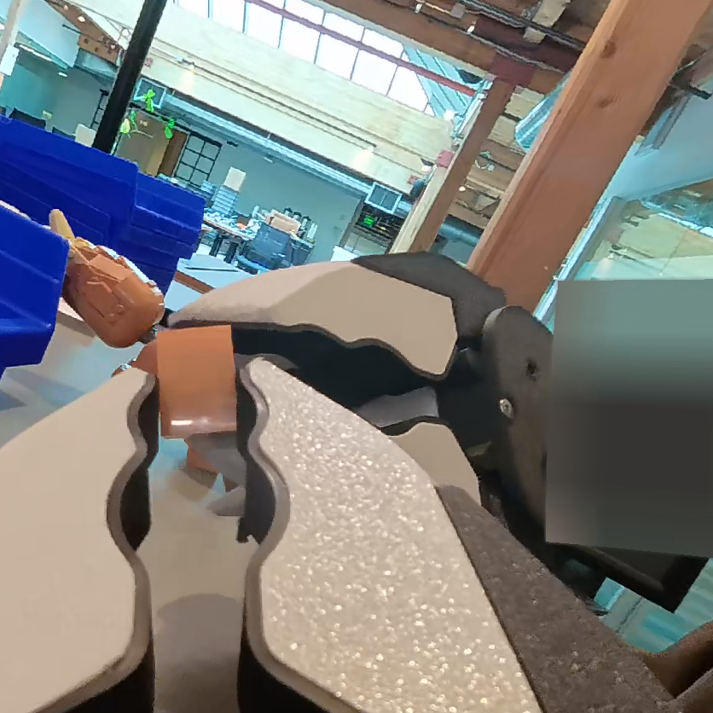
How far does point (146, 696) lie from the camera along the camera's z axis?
6.9 centimetres

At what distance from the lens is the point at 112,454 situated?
0.309 feet

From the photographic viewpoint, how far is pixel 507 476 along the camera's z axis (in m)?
0.21

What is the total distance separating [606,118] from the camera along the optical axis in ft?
5.90

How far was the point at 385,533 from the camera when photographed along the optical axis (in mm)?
88

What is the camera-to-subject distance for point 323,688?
6.6 centimetres
